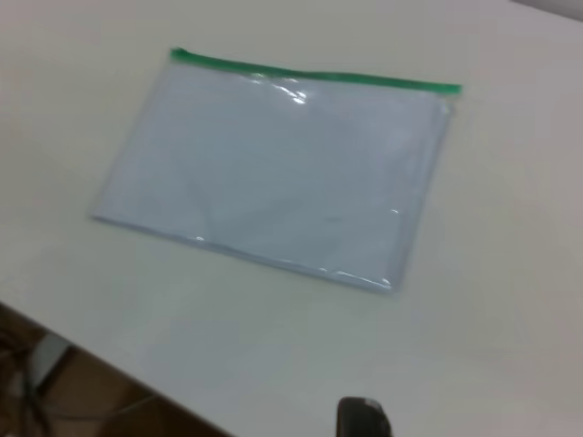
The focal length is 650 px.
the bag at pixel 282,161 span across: 30.8 cm
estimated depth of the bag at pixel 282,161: 65.2 cm
